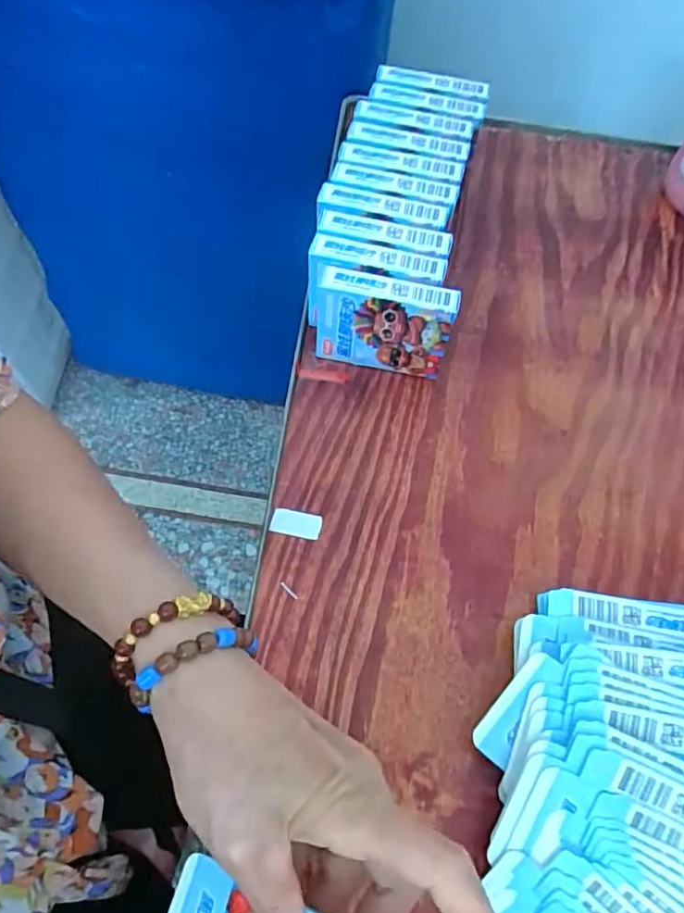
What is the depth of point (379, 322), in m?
0.39
